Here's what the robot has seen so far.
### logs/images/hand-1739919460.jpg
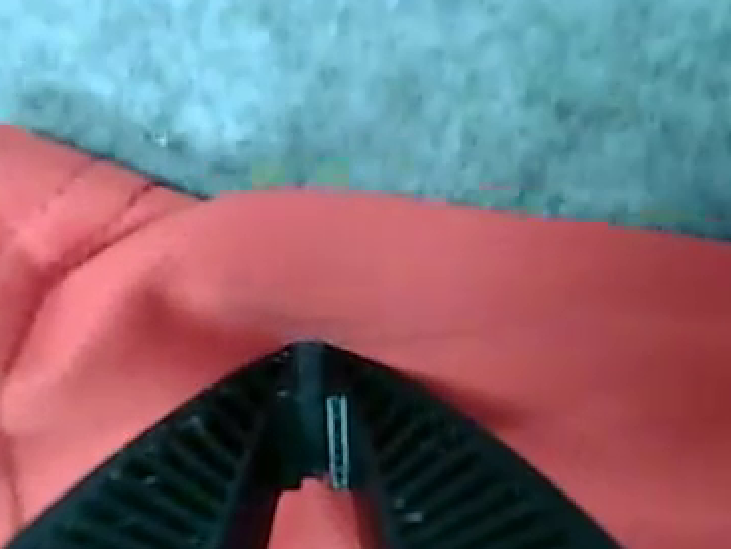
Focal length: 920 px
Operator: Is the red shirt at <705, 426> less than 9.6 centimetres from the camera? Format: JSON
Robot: {"result": false}
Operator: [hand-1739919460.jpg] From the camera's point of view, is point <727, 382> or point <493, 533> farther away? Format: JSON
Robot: {"result": "point <727, 382>"}
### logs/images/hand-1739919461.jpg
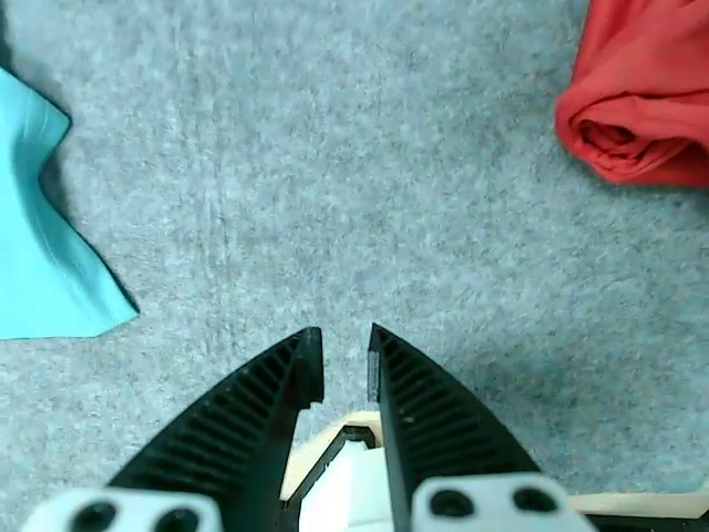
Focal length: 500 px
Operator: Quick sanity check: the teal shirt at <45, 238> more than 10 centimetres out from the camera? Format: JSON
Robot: {"result": true}
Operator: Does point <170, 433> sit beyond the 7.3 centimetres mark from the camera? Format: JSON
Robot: {"result": true}
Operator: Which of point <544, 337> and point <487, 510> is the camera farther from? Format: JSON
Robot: {"result": "point <544, 337>"}
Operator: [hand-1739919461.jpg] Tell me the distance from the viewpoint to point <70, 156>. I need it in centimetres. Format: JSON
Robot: {"result_cm": 22.6}
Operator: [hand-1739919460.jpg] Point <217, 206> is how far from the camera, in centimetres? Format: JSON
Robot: {"result_cm": 10.9}
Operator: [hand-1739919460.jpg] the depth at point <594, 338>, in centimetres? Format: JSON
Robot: {"result_cm": 11.6}
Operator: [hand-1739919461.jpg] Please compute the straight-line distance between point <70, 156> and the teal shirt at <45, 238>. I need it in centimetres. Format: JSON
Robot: {"result_cm": 3.8}
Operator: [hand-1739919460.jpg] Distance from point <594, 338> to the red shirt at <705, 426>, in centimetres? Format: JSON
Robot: {"result_cm": 2.0}
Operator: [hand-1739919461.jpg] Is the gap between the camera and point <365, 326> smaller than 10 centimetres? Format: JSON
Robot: {"result": false}
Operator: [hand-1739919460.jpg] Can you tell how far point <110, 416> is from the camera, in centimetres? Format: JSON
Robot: {"result_cm": 11.8}
